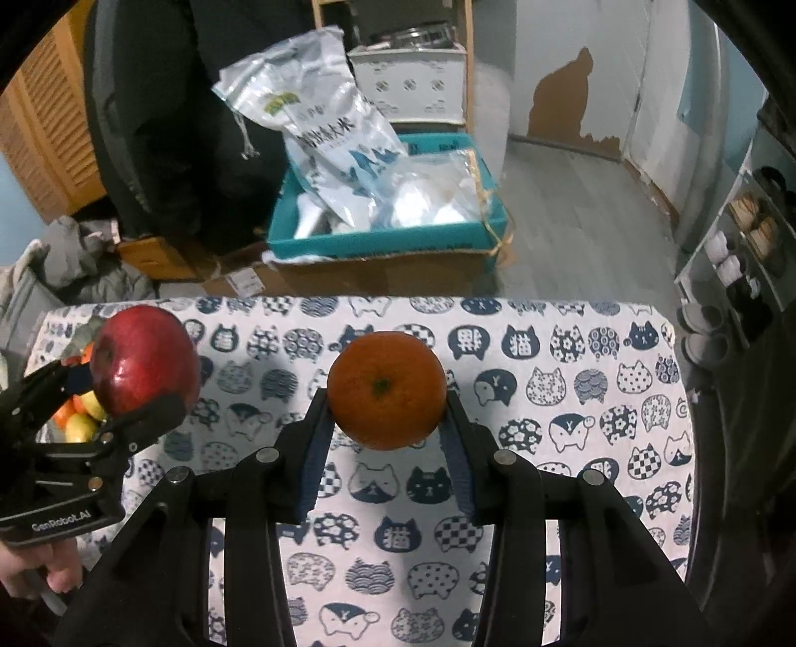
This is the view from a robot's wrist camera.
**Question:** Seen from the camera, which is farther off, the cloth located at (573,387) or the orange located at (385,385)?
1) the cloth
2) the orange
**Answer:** 1

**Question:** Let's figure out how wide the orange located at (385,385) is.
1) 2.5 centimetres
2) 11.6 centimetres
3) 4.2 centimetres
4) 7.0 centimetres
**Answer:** 3

